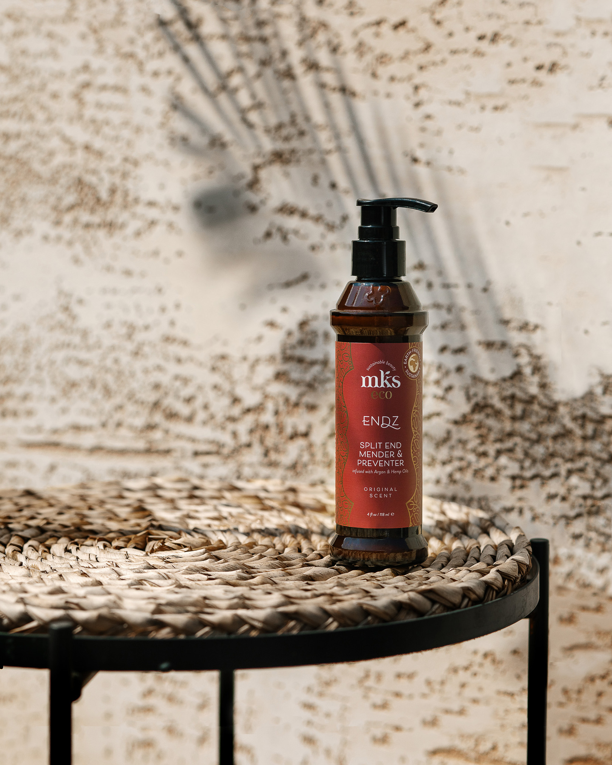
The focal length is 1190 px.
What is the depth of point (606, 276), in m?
0.672
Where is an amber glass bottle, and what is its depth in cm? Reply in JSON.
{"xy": [379, 397], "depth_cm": 52.3}
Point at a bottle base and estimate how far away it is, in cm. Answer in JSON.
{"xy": [379, 550], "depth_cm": 52.6}
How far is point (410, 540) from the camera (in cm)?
53.3
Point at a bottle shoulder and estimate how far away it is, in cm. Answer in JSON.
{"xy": [379, 297], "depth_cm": 52.6}
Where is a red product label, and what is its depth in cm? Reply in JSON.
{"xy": [379, 435], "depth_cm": 52.4}
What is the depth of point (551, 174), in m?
0.678
